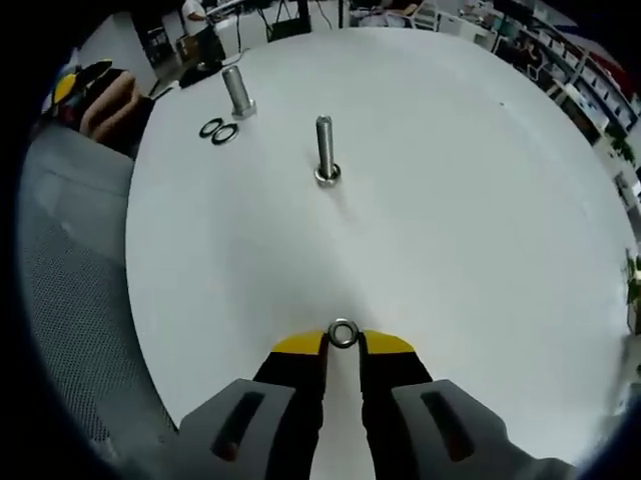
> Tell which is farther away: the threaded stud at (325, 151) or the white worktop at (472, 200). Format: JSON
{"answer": "white worktop"}
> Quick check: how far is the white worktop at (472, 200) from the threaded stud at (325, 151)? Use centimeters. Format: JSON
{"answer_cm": 13.3}
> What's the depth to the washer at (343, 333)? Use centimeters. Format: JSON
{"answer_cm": 12.3}
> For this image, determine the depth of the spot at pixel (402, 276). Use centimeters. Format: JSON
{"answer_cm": 13.7}
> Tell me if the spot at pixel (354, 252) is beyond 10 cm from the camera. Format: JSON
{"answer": true}
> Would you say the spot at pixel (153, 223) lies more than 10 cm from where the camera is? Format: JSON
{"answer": true}
